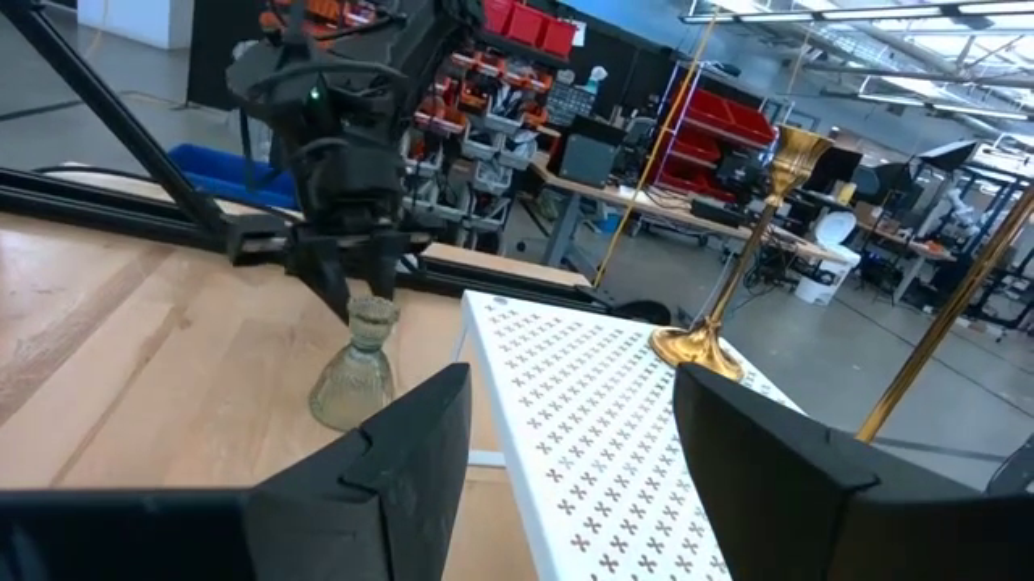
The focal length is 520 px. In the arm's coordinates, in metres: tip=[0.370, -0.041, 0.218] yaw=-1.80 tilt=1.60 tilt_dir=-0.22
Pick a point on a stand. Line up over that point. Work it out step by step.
Stand: pixel (598, 405)
Spot straight below the gripper: below the image
Offset right in the image ≈ 0.055 m
Offset up in the image ≈ 0.142 m
Image right, in the arm's axes = (cos(yaw), sin(yaw)) = (cos(-1.80), sin(-1.80)) = (-0.227, -0.974)
Image up, in the arm's axes = (-sin(yaw), cos(yaw)) = (0.974, -0.227)
Move = offset right × image right + offset up × image up = 0.055 × (-0.227, -0.974) + 0.142 × (0.974, -0.227) = (0.126, -0.086) m
New position = tip + move = (0.370, -0.041) + (0.126, -0.086) = (0.496, -0.127) m
Distance to move = √(0.126² + (-0.086)²) = 0.153 m
Lined up before the move (within 0.02 m)? 0.153 ≥ 0.02, so no
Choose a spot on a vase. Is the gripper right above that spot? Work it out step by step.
Vase: pixel (357, 375)
Spot straight below the gripper: below the image
Offset right in the image ≈ -0.095 m
Offset up in the image ≈ 0.282 m
Image right, in the arm's axes = (cos(yaw), sin(yaw)) = (cos(-1.80), sin(-1.80)) = (-0.227, -0.974)
Image up, in the arm's axes = (-sin(yaw), cos(yaw)) = (0.974, -0.227)
Move = offset right × image right + offset up × image up = -0.095 × (-0.227, -0.974) + 0.282 × (0.974, -0.227) = (0.296, 0.029) m
New position = tip + move = (0.370, -0.041) + (0.296, 0.029) = (0.666, -0.012) m
Distance to move = √(0.296² + 0.029²) = 0.297 m
Lined up (within 0.02 m)? 0.297 ≥ 0.02, so no
